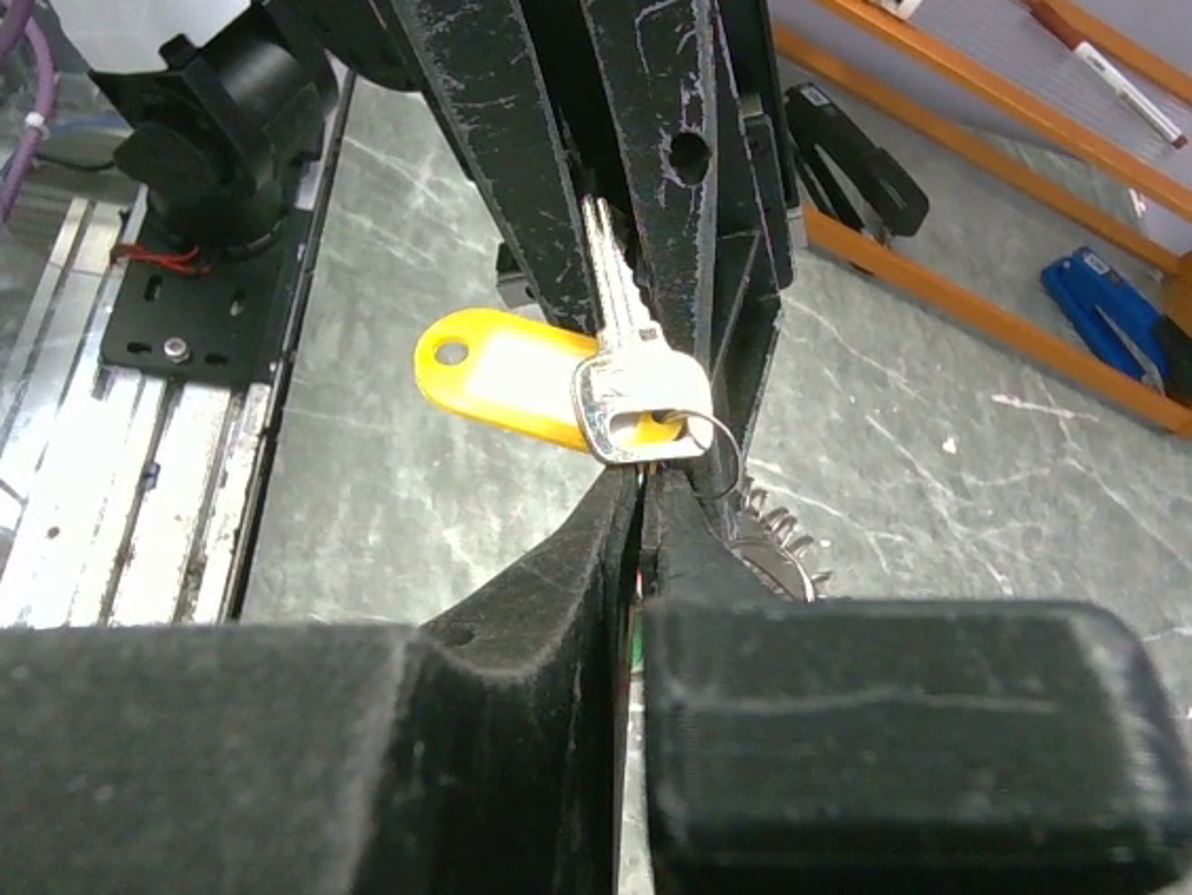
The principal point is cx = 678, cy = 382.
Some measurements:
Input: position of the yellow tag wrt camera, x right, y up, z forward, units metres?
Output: (-0.032, 0.003, 0.142)
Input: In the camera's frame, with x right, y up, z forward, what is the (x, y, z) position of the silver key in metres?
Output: (-0.007, 0.001, 0.142)
